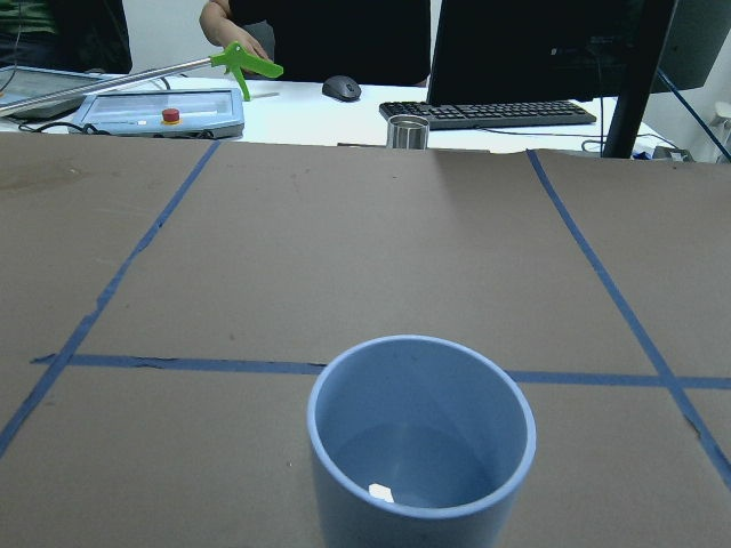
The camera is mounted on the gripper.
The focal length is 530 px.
In this photo, does pixel 403,502 lie less than 0.34 meters from the point the shot was taken from?
Yep
Which one's nearer, pixel 337,425 or pixel 585,498?
Looks like pixel 337,425.
Compare pixel 113,379 with pixel 231,506: which one is closer to the camera?
The nearer one is pixel 231,506.
Quick sanity check: pixel 250,396 more than 0.43 meters out from the camera?
Nope
Using depth, how far is pixel 250,396 from pixel 113,379?
Approximately 0.088 meters.
How far does pixel 410,90 lie from the point of view of this shot?
Roughly 1.275 meters from the viewpoint.
Tell me the distance between pixel 403,502 and pixel 585,498.
The distance is about 0.100 meters.
